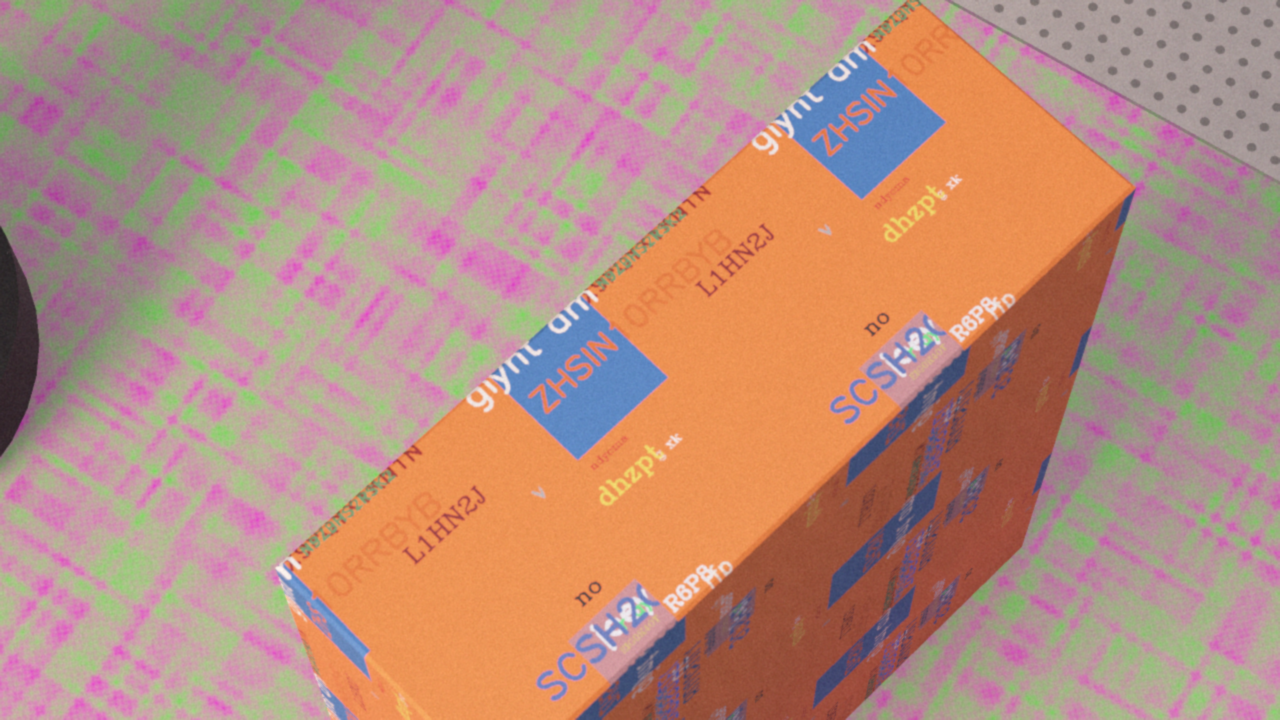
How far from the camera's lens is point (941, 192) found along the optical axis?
581 millimetres

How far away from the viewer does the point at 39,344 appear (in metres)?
0.793

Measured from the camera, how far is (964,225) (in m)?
0.579

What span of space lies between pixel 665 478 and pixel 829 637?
4.70 inches

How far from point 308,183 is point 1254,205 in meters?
0.248

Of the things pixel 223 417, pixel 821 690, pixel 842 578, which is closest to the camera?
pixel 842 578

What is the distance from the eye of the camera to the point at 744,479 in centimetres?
56.0

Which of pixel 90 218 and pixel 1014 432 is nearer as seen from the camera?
pixel 1014 432

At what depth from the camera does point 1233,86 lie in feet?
5.390

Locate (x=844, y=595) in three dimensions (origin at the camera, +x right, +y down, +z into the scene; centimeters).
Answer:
(4.3, 4.9, 64.7)

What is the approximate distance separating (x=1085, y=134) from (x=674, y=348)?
27.8 centimetres

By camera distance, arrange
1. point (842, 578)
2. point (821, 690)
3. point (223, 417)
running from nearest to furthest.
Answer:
point (842, 578), point (821, 690), point (223, 417)

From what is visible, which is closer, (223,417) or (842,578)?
(842,578)

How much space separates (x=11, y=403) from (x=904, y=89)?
28.4 centimetres

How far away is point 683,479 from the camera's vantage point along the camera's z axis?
56.0cm

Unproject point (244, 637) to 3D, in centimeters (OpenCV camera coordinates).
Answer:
(-9.8, 6.9, 76.7)

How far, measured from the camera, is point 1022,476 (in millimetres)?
705

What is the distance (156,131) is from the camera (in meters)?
0.821

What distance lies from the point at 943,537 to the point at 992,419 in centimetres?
5.8

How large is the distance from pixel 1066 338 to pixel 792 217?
0.269 feet

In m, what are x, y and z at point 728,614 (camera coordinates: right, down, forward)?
(0.016, 0.047, 0.577)

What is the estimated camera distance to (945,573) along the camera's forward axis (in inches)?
28.29
